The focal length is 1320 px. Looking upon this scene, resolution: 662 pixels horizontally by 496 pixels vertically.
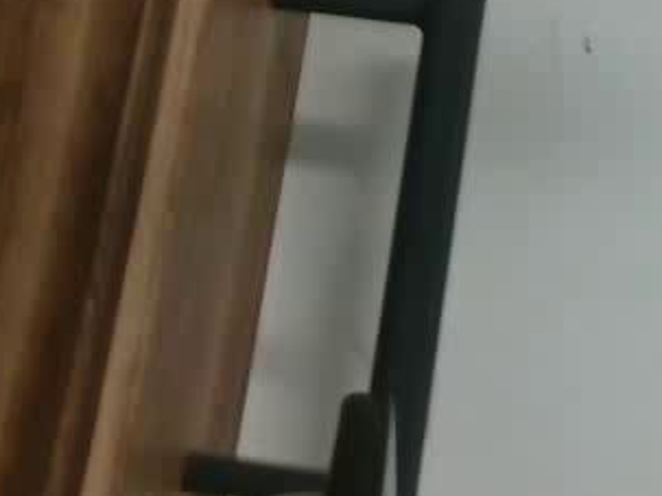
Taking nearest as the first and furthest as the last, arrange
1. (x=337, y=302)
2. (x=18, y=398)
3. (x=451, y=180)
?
(x=18, y=398) < (x=451, y=180) < (x=337, y=302)

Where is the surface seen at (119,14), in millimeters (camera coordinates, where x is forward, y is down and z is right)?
(269, -47, -42)

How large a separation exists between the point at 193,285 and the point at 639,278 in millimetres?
151

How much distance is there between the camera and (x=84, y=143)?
265 mm

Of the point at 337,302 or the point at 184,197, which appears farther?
the point at 337,302

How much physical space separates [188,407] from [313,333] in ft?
0.296

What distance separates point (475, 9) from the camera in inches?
13.45

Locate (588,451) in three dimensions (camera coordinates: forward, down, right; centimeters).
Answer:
(38.1, 5.9, 7.5)

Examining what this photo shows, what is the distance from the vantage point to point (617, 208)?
393 millimetres

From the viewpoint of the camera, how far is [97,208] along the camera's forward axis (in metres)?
0.263

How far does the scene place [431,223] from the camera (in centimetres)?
34.3

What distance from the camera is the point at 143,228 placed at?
0.261 metres

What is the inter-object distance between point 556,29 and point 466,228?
0.069 metres

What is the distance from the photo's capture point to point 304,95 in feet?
1.353

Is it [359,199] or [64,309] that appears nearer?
[64,309]

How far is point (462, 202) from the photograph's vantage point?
0.399 m

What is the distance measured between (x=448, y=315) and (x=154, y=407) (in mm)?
137

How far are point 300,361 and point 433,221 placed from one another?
0.077 m

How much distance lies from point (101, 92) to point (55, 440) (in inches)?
2.67

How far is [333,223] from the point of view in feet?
1.324

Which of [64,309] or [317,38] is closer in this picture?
[64,309]

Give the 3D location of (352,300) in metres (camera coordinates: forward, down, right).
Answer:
(0.398, 0.016, 0.007)

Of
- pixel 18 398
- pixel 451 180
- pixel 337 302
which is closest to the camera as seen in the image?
pixel 18 398
